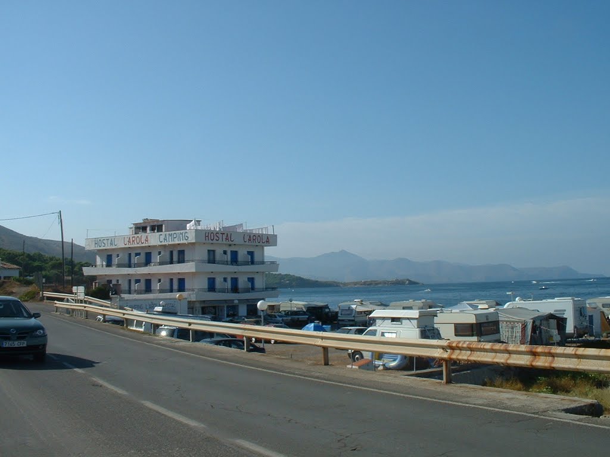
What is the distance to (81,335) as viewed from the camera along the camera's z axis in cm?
2338

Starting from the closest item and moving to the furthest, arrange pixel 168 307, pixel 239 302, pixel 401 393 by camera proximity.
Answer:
pixel 401 393 < pixel 168 307 < pixel 239 302

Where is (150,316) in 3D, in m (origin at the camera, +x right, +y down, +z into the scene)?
(-6.02, 3.42, 23.66)

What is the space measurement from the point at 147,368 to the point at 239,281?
164 feet

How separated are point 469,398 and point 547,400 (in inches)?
46.3

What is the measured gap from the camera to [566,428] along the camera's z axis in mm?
7641

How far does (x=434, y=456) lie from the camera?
21.4 feet

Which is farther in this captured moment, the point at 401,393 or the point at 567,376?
the point at 567,376

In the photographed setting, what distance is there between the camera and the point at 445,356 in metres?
11.2

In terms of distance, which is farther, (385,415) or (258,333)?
(258,333)

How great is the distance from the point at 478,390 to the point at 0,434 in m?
7.46

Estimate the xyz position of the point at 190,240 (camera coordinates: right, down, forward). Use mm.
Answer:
(-11235, 1197, 59500)

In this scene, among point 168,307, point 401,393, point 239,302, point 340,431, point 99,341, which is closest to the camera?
point 340,431

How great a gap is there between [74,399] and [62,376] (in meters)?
2.93

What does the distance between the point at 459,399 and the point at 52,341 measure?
15.4 m

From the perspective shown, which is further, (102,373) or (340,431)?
(102,373)

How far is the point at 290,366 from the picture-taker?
47.5ft

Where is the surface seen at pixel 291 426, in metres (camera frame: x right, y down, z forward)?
(-0.18, 2.63, 8.04)

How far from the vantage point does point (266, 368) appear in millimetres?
14203

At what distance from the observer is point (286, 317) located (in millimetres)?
59344

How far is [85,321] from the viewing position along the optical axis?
3152cm

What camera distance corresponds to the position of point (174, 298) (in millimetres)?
57688

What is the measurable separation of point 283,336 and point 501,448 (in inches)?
359
